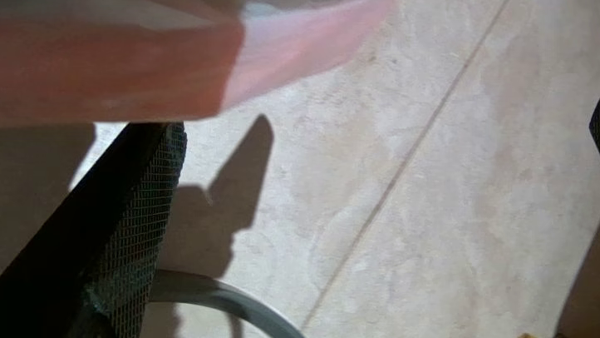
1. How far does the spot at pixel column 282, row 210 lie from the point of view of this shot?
roughly 328 mm
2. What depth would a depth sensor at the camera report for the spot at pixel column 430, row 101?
roughly 379 mm
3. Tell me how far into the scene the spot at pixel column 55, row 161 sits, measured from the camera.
roughly 266 mm
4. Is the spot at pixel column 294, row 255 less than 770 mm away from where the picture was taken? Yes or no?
yes
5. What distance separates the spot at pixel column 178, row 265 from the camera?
roughly 299 mm
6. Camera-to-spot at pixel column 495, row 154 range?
roughly 414 mm
